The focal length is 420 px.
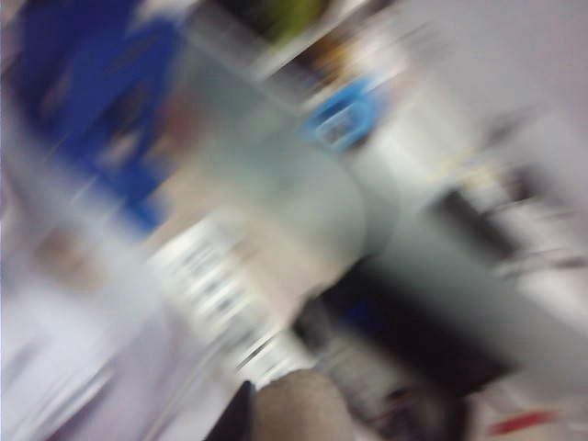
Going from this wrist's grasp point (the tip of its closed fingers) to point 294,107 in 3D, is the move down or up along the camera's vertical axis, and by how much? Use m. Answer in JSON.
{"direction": "up", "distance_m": 0.152}

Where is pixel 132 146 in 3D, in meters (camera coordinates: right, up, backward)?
(-0.203, 0.090, -0.502)

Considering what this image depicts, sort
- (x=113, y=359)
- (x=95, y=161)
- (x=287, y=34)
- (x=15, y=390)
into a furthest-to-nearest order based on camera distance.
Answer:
1. (x=287, y=34)
2. (x=95, y=161)
3. (x=113, y=359)
4. (x=15, y=390)

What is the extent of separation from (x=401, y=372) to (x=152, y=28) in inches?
18.49

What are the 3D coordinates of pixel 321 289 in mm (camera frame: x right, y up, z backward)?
(25, -87, -532)

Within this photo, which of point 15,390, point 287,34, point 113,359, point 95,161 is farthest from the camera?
point 287,34

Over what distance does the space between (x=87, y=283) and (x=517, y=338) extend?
1.528ft

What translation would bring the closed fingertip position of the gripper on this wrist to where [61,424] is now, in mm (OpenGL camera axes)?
(-182, -123, -237)

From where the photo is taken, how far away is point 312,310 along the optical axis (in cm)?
51.3

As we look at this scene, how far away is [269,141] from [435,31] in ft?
0.871

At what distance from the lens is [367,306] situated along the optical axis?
499mm

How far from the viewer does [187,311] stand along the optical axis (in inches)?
16.60

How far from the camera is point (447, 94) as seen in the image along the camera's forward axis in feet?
1.821

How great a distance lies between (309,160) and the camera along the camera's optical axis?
44.9 centimetres

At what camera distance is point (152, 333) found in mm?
398

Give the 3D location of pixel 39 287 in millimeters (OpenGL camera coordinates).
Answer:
(-232, -58, -370)

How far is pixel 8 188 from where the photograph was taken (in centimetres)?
37.2

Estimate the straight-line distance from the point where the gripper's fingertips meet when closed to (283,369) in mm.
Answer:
340

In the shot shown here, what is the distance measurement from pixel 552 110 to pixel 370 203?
0.816 ft

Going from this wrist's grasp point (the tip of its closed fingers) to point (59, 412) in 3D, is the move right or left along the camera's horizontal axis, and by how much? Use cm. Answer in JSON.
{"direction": "left", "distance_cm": 17.9}

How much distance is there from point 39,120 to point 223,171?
8.06 inches

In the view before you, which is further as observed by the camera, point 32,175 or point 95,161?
point 95,161

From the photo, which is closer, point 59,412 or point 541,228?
point 59,412

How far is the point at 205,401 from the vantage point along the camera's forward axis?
388mm

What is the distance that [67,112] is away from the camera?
361 millimetres

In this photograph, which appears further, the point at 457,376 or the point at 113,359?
the point at 457,376

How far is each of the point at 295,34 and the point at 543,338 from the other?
0.523m
